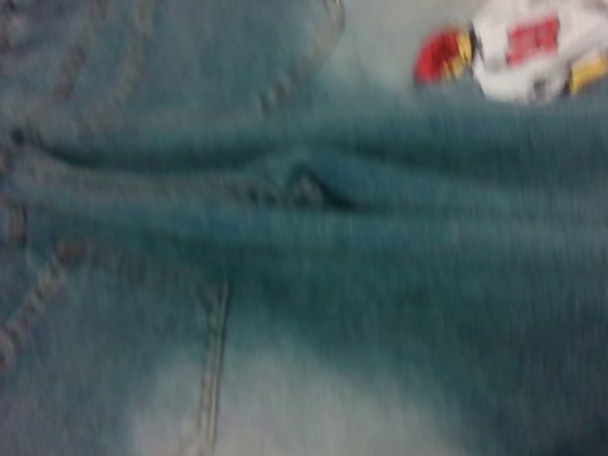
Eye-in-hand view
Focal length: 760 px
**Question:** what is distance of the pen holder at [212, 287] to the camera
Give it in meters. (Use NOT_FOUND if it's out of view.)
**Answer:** NOT_FOUND

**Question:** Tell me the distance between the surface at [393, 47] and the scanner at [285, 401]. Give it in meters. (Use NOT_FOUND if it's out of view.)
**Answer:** NOT_FOUND

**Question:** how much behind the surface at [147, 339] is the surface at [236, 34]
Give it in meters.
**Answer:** Depth difference is 0.051 metres.

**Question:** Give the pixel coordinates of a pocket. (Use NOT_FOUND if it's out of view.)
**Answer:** [86, 415]

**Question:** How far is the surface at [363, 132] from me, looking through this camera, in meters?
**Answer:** 0.292 metres, roughly.

